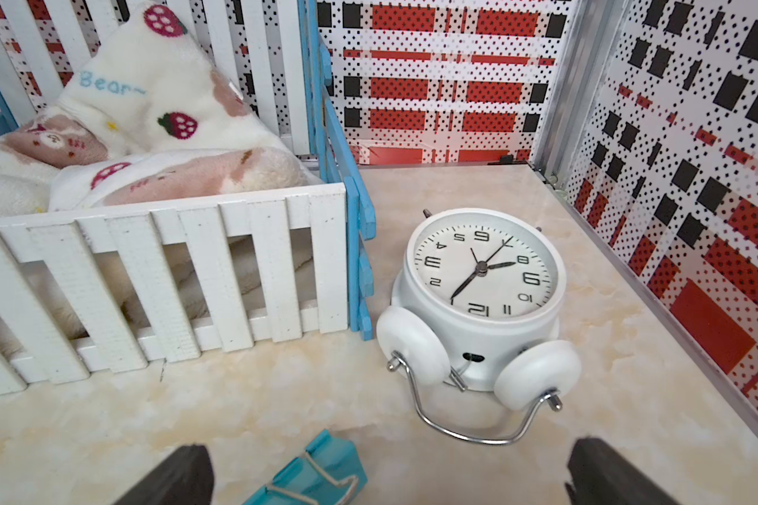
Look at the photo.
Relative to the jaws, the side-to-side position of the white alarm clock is 44 millimetres right.
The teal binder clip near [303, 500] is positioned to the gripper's left.
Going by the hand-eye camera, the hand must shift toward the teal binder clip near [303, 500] down.
